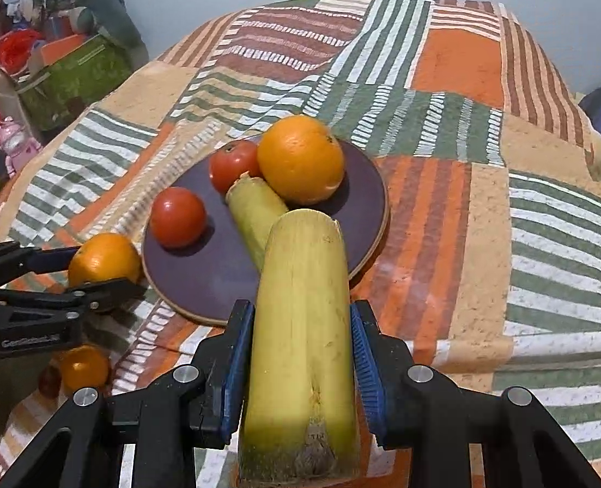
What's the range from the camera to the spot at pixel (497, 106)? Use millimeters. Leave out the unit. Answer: 315
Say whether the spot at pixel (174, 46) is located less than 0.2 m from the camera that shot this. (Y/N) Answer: N
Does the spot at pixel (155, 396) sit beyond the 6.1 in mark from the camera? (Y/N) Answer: N
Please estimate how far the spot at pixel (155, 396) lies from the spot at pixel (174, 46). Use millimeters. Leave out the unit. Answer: 554
